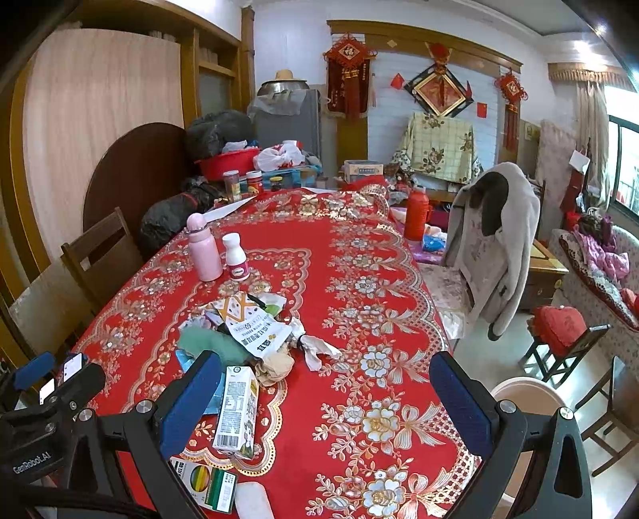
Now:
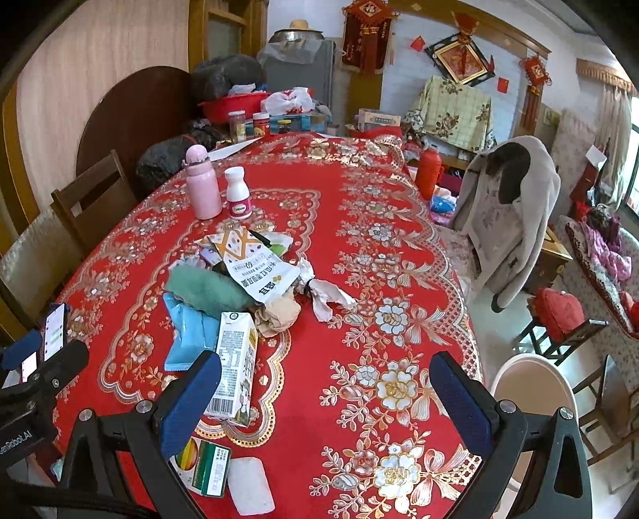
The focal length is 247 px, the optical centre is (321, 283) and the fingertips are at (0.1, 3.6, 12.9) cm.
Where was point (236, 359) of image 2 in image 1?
[240, 404]
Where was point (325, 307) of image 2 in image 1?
[315, 358]
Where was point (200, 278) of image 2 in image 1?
[206, 337]
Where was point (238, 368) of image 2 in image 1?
[242, 411]
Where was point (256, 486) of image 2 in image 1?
[259, 506]
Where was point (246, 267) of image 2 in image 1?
[245, 328]
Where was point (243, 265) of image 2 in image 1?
[242, 327]
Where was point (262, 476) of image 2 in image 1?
[264, 498]
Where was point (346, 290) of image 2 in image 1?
[334, 342]
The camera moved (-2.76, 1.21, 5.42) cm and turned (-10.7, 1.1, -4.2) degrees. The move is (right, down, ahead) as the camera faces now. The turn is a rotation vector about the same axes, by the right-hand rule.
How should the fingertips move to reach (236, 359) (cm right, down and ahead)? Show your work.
In image 1: (240, 404)
Lens distortion: too large to triangulate
Depth by eye ≈ 22.8 cm
Right of the camera ≈ -8.5 cm
Down from the camera ≈ 7.5 cm
Offset = (right, down, depth) − fingertips = (-8.5, 7.5, 22.8) − (0.1, 3.6, 12.9) = (-8.6, 3.9, 9.9) cm
If I closed now, would that point be between the fingertips? no
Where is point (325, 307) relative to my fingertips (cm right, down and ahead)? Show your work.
In image 1: (315, 358)
Lens distortion: small
With the camera's turn undone = (315, 358) rotated by (10.7, -1.1, 4.2) degrees = (307, 309)
Disparity in x = 307 − 325 = -18 px
Pixels from centre = 307 − 321 = -14 px
Depth = (focal length × move right − pixels from centre × move ahead) / disparity = (247 × (-2.76) − (-14) × 5.42) / (-18) = (-681.72 − (-75.88)) / (-18) = -605.84 / (-18) = 33.7 cm
Right of the camera = (x − centre x) × depth / focal length = (325 − 321) × 33.7 / 247 = 0.5 cm
Down from the camera = (y − centre y) × depth / focal length = (307 − 283) × 33.7 / 247 = 3.3 cm
Offset = (right, down, depth) − fingertips = (0.5, 3.3, 33.7) − (0.1, 3.6, 12.9) = (0.4, -0.3, 20.8) cm
If I closed now, would that point be between the fingertips? no
